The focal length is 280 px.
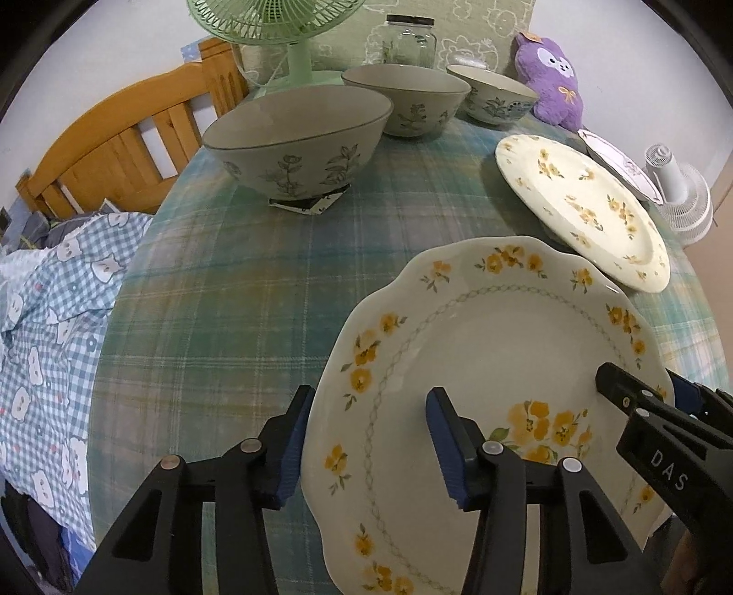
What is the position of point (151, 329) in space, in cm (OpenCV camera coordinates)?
(-14.5, 0.7, 14.7)

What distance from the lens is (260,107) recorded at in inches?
6.37

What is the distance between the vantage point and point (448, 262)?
5.13 inches

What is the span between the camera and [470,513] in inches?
3.96

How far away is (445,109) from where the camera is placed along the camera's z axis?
0.630 ft

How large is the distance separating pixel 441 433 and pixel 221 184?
26.2 centimetres

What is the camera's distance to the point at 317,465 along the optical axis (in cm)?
8.8

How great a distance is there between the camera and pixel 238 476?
0.061 metres

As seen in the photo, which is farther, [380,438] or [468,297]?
[468,297]

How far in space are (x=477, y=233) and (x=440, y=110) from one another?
0.403ft

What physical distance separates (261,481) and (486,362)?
0.115m

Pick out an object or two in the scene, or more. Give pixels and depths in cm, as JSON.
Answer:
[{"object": "scalloped plate", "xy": [495, 348], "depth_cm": 13.5}]

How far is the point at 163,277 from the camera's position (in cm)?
16.5

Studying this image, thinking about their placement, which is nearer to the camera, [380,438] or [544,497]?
[544,497]

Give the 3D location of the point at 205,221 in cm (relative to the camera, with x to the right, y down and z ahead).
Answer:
(-13.3, -8.0, 19.1)

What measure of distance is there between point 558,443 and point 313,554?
0.137 meters

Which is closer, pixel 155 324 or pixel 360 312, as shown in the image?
pixel 360 312

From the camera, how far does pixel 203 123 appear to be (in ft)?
1.402
